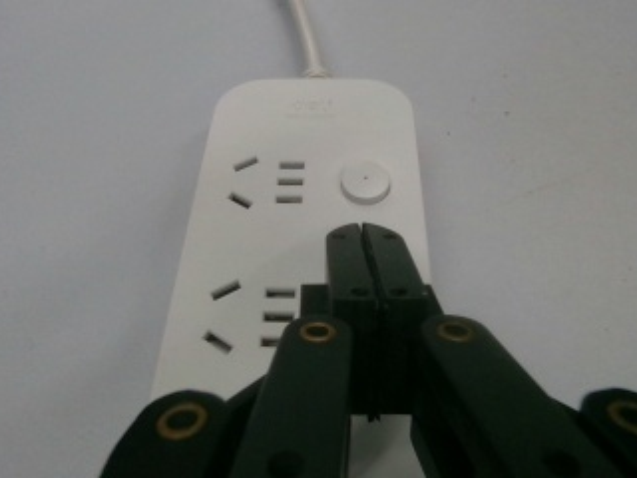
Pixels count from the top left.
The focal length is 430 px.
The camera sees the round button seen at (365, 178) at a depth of 12.8cm.
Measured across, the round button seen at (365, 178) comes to 1.4cm.
